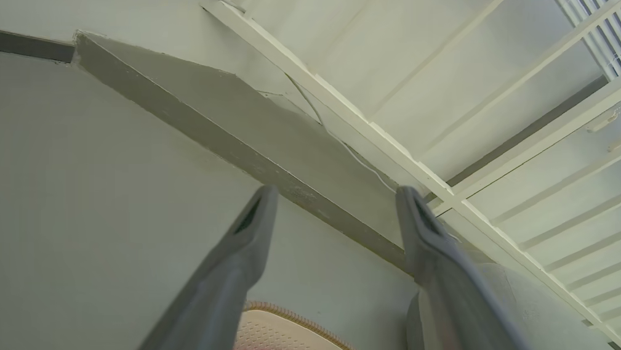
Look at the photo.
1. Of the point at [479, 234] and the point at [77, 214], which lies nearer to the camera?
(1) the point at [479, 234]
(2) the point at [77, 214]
(2)
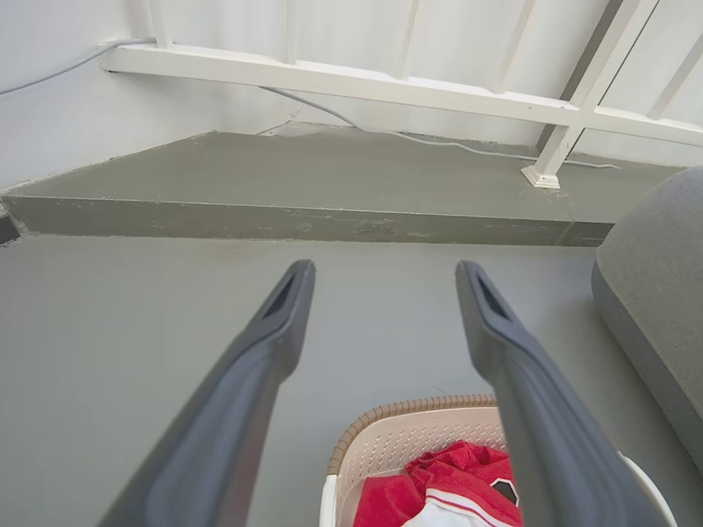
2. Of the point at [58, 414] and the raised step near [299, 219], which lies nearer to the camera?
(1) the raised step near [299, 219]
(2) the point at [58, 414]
(2)
